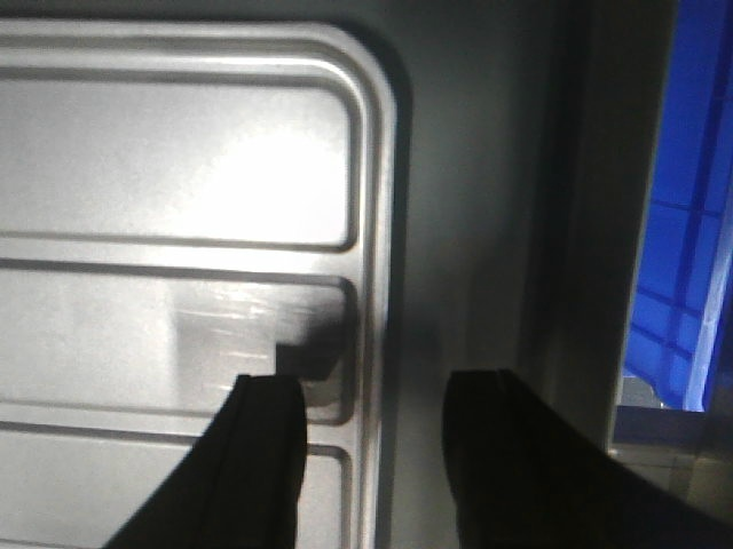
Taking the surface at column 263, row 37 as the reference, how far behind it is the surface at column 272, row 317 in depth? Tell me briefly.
Around 0.8 inches, I think.
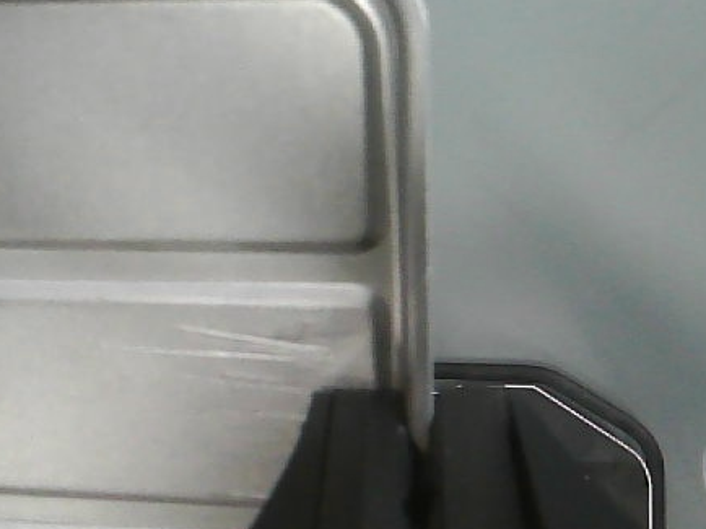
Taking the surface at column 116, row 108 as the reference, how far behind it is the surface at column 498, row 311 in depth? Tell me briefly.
Around 33.3 inches, I think.
